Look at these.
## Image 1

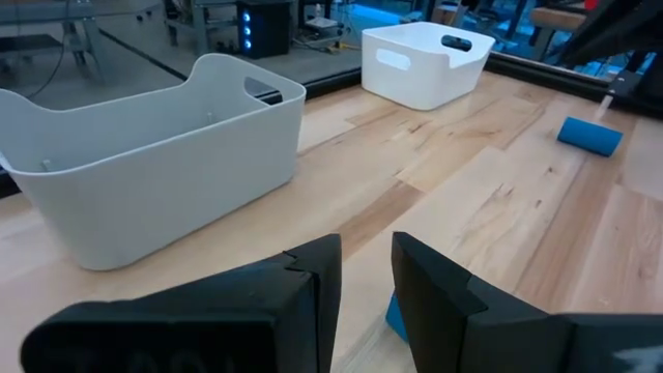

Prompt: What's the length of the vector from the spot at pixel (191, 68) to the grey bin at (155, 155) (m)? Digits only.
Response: 3.028

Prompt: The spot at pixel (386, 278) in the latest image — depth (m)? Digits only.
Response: 0.229

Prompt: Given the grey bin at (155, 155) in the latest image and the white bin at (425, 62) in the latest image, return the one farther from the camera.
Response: white bin

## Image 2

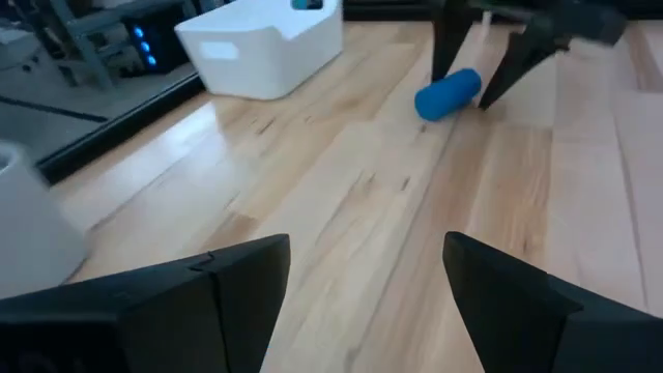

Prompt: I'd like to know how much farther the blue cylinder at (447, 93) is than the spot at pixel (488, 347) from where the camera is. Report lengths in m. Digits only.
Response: 0.222

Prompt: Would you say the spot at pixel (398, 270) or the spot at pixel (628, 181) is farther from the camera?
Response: spot at pixel (628, 181)

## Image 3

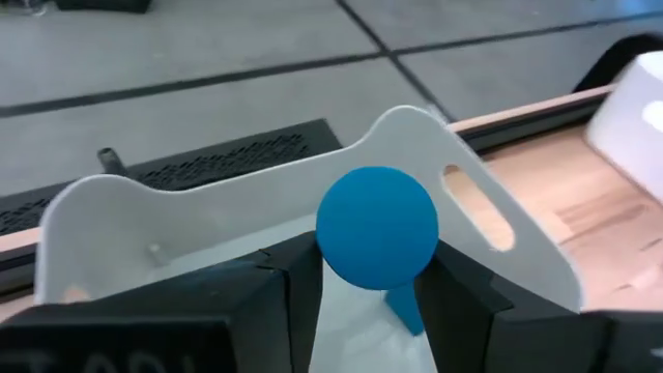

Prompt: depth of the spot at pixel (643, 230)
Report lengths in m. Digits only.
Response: 0.276

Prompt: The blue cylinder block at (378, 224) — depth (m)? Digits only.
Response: 0.083

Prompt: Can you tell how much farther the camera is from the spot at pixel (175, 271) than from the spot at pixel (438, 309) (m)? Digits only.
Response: 0.118

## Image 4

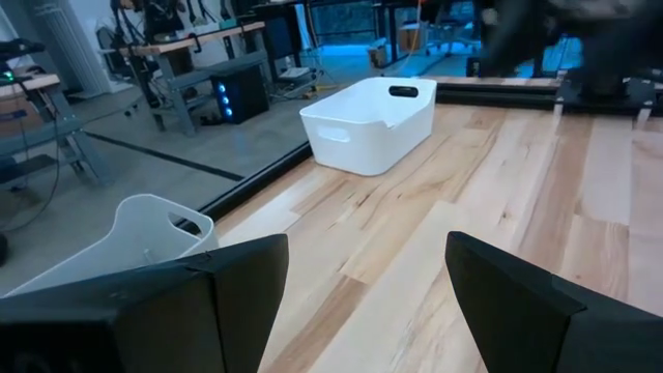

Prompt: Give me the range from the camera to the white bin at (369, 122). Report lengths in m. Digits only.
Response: 0.417

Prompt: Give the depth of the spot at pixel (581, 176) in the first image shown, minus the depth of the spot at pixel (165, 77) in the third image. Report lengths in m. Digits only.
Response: -1.214

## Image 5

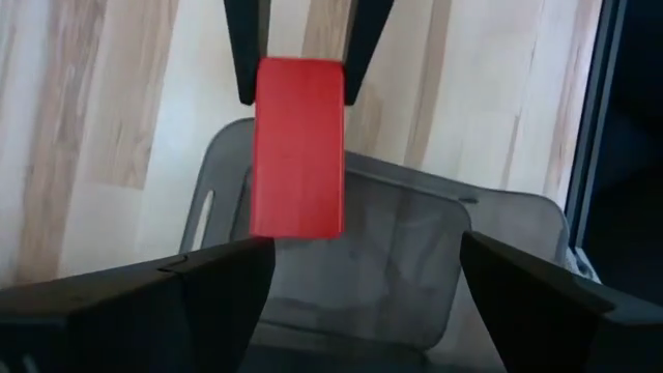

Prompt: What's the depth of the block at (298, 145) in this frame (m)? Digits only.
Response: 0.109

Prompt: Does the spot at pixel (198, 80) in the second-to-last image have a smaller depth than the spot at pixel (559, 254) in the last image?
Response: no

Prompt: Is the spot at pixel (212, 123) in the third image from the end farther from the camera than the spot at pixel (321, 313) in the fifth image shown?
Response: yes

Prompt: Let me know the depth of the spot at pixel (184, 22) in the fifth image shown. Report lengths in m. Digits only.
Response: 0.227

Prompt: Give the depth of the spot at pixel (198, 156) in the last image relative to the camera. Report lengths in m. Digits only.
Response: 0.230

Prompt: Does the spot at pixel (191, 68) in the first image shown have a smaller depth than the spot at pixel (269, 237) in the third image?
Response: no

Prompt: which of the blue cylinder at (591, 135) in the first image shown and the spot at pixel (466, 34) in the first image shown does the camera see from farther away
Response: spot at pixel (466, 34) in the first image shown

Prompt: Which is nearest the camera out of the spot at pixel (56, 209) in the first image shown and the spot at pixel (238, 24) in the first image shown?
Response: spot at pixel (56, 209) in the first image shown

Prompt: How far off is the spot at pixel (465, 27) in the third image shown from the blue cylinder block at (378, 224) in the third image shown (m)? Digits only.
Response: 2.634

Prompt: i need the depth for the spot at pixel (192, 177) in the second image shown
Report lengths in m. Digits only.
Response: 0.294

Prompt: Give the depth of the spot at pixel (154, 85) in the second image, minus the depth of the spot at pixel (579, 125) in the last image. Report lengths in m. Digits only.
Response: 2.478

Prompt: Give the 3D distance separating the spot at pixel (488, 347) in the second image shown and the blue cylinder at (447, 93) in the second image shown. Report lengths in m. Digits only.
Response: 0.263

